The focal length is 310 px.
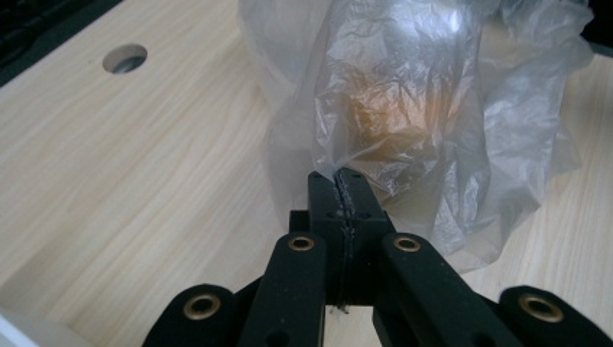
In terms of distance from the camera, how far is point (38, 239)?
0.249m

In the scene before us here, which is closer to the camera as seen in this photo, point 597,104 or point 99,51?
point 597,104

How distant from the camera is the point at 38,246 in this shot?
0.246 m

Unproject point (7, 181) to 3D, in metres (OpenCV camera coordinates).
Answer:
(-0.264, 0.007, 0.276)

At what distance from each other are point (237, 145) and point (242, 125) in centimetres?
2.4

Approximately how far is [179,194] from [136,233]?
0.146 feet

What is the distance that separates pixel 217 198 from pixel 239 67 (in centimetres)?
15.8

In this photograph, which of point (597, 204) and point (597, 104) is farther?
point (597, 104)

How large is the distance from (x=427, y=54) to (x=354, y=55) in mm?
36

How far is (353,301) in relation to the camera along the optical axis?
0.276ft

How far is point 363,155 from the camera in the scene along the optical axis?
0.141m

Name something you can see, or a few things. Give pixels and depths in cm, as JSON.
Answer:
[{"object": "bag", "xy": [404, 109], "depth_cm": 14.4}]

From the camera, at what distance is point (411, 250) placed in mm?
70

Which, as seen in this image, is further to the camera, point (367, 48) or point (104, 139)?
point (104, 139)

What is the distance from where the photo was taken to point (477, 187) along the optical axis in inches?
6.62

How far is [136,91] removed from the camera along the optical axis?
326mm

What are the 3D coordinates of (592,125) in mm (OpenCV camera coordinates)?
(269, -46, 293)

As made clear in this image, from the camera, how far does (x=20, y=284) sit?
23.3 centimetres
